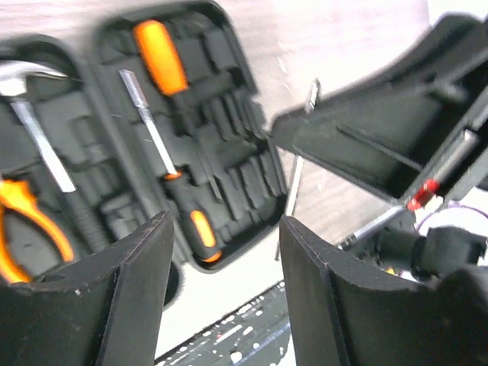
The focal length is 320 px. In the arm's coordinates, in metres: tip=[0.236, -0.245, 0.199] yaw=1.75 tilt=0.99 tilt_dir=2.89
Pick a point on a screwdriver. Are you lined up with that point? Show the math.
Screwdriver: pixel (194, 224)
Spot straight below the gripper: (131, 198)
Error right in the picture ~ 0.059 m
Error up in the picture ~ -0.026 m
Picture right, in the arm's axes = (cos(yaw), sin(yaw)) = (cos(1.75), sin(1.75)) = (-0.178, 0.984)
Picture up, in the arm's axes = (-sin(yaw), cos(yaw)) = (-0.984, -0.178)
Move = error right * picture right + error up * picture up = 0.059 * (-0.178, 0.984) + (-0.026) * (-0.984, -0.178) = (0.015, 0.063) m
New position = tip + move = (0.236, -0.245) + (0.015, 0.063) = (0.251, -0.182) m
Length of the move = sqrt(0.015**2 + 0.063**2) = 0.065 m
Lined up (within 0.02 m)? 0.065 >= 0.02, so no
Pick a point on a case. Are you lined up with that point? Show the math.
Case: pixel (87, 115)
Spot straight below the gripper: (131, 198)
Error right in the picture ~ -0.036 m
Error up in the picture ~ 0.070 m
Picture right, in the arm's axes = (cos(yaw), sin(yaw)) = (cos(1.75), sin(1.75)) = (-0.178, 0.984)
Picture up, in the arm's axes = (-sin(yaw), cos(yaw)) = (-0.984, -0.178)
Move = error right * picture right + error up * picture up = -0.036 * (-0.178, 0.984) + 0.070 * (-0.984, -0.178) = (-0.062, -0.048) m
New position = tip + move = (0.236, -0.245) + (-0.062, -0.048) = (0.174, -0.293) m
Length of the move = sqrt((-0.062)**2 + (-0.048)**2) = 0.078 m
Lined up (within 0.02 m)? 0.078 >= 0.02, so no
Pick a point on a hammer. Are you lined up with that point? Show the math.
Hammer: pixel (5, 77)
Spot straight below the gripper: (131, 198)
Error right in the picture ~ -0.092 m
Error up in the picture ~ 0.091 m
Picture right, in the arm's axes = (cos(yaw), sin(yaw)) = (cos(1.75), sin(1.75)) = (-0.178, 0.984)
Picture up, in the arm's axes = (-sin(yaw), cos(yaw)) = (-0.984, -0.178)
Move = error right * picture right + error up * picture up = -0.092 * (-0.178, 0.984) + 0.091 * (-0.984, -0.178) = (-0.073, -0.107) m
New position = tip + move = (0.236, -0.245) + (-0.073, -0.107) = (0.163, -0.352) m
Length of the move = sqrt((-0.073)**2 + (-0.107)**2) = 0.130 m
Lined up (within 0.02 m)? 0.130 >= 0.02, so no
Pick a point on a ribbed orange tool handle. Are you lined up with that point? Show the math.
Ribbed orange tool handle: pixel (159, 52)
Spot straight below the gripper: (131, 198)
Error right in the picture ~ 0.021 m
Error up in the picture ~ 0.129 m
Picture right, in the arm's axes = (cos(yaw), sin(yaw)) = (cos(1.75), sin(1.75)) = (-0.178, 0.984)
Picture up, in the arm's axes = (-sin(yaw), cos(yaw)) = (-0.984, -0.178)
Move = error right * picture right + error up * picture up = 0.021 * (-0.178, 0.984) + 0.129 * (-0.984, -0.178) = (-0.131, -0.002) m
New position = tip + move = (0.236, -0.245) + (-0.131, -0.002) = (0.105, -0.247) m
Length of the move = sqrt((-0.131)**2 + (-0.002)**2) = 0.131 m
Lined up (within 0.02 m)? 0.131 >= 0.02, so no
